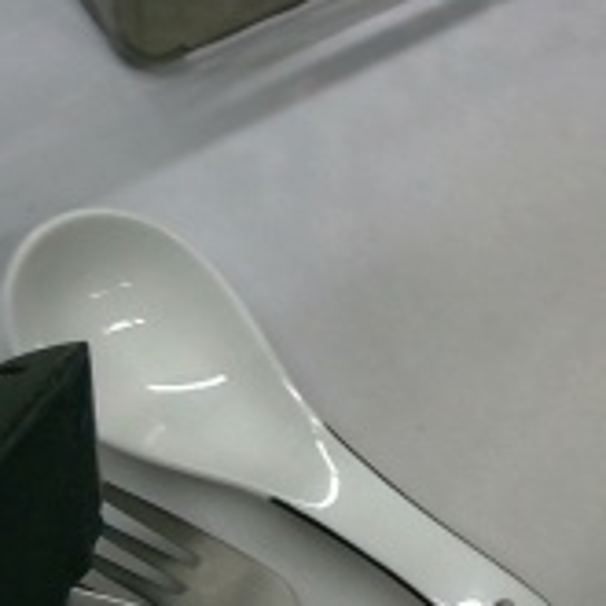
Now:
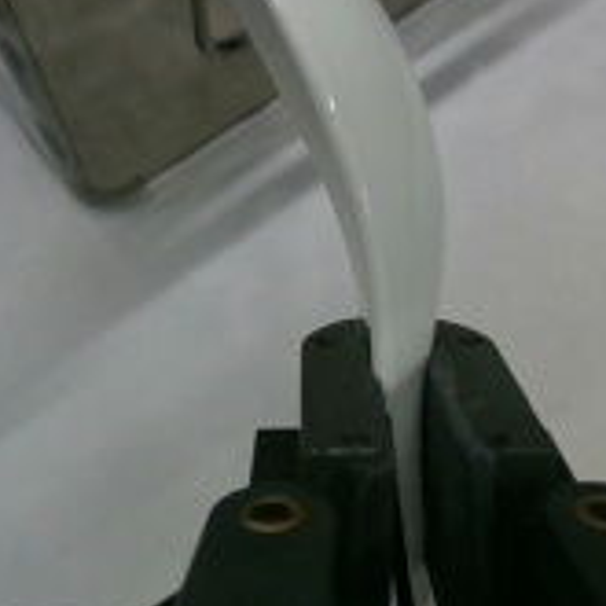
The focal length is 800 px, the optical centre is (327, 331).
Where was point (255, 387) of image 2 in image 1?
[279, 246]
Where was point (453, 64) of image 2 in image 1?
out of view
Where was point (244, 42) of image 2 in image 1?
out of view
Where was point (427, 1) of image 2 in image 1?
out of view
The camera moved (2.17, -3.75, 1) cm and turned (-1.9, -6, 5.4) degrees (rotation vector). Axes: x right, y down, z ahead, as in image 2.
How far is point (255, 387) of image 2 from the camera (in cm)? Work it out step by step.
Same point in image 1: (279, 246)
Lens distortion: small
With the camera's turn undone = (279, 246) rotated by (1.9, 6, -5.4) degrees = (354, 220)
Parallax in y = 220 - 387 = -167 px
Pixels from centre = 220 - 331 = -111 px
Depth = (focal length × move down - pixels from centre × move ahead) / parallax = (800 × (-3.75) - (-111) × 1) / (-167) = (-3000 - (-111)) / (-167) = -2889 / (-167) = 17.3 cm
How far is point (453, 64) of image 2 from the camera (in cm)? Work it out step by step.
Same point in image 1: out of view, so can't triangulate
Estimated depth ≈ 20.3 cm
